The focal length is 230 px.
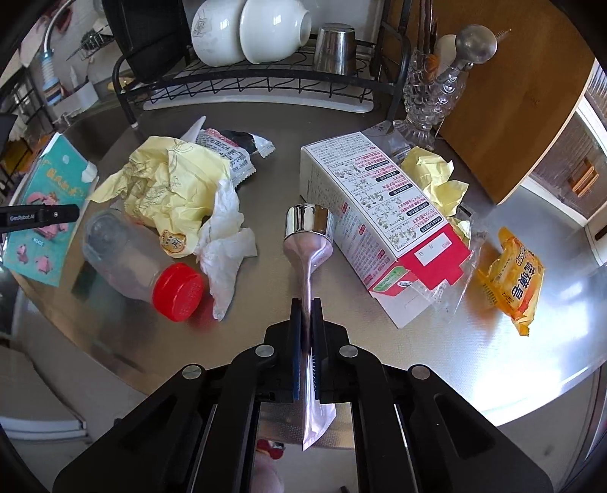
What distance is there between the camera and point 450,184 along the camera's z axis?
16.7cm

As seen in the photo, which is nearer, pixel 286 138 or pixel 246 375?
pixel 246 375

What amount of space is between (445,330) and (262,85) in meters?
0.353

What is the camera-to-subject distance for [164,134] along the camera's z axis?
272 mm

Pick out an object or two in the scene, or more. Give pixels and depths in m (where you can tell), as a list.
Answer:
- orange snack packet (511, 276)
- white-and-red box (383, 224): 0.138 m
- holographic tube (309, 247): 0.126 m

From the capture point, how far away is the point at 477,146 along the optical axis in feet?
0.740

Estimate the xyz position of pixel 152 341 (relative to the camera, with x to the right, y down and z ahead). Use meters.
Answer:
(-0.125, 0.076, 0.153)

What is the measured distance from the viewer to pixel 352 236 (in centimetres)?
16.4

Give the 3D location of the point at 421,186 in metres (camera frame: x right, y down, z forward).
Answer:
(0.094, -0.050, 0.165)

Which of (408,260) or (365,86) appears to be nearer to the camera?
(408,260)

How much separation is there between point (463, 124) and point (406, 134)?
0.093 meters

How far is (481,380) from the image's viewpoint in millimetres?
142

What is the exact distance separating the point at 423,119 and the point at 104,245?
0.362 metres

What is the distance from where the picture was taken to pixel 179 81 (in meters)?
0.211

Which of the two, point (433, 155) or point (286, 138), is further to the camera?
point (286, 138)

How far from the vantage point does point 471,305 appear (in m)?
0.175

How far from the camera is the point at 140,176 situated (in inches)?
6.02

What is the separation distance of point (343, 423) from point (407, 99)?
0.339 m
